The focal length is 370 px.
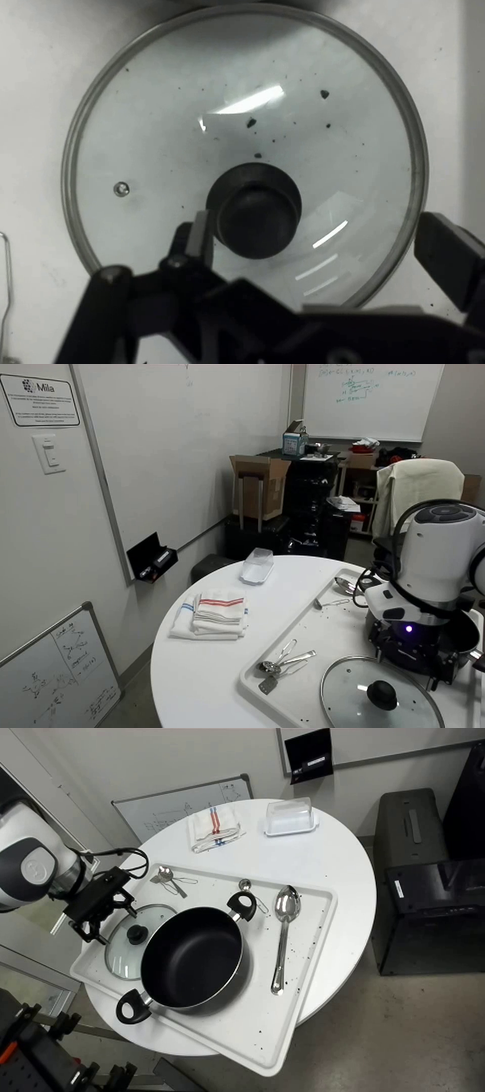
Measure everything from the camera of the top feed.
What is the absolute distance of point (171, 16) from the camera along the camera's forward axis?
0.235 meters

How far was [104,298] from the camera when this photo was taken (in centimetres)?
9.7

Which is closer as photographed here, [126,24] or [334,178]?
[126,24]

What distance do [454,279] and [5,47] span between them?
27.3 cm

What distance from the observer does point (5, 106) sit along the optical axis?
0.797 feet

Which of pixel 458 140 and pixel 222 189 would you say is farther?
pixel 458 140

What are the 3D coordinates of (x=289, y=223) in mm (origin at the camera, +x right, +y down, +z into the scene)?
(28, 24, 218)

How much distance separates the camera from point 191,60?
24.3 cm

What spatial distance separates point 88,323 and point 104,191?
186 mm

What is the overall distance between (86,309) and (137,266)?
0.632 ft

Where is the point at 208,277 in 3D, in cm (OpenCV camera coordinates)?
(-1.0, 2.8, 10.8)

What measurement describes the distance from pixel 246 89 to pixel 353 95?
7.4cm

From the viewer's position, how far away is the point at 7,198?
0.851 ft

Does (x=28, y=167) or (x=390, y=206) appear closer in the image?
(x=28, y=167)

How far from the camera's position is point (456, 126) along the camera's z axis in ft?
0.869

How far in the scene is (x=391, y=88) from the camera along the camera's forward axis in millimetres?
255

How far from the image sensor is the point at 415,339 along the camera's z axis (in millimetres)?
88

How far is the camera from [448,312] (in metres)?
0.308

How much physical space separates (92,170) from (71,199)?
25 millimetres

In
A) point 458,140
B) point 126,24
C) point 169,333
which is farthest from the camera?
point 458,140

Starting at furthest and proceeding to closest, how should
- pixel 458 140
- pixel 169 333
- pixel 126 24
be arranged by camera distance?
pixel 458 140 → pixel 126 24 → pixel 169 333

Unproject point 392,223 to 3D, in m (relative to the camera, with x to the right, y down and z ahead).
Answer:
(0.115, 0.032, 0.284)

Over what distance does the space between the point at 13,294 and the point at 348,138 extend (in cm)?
27.3
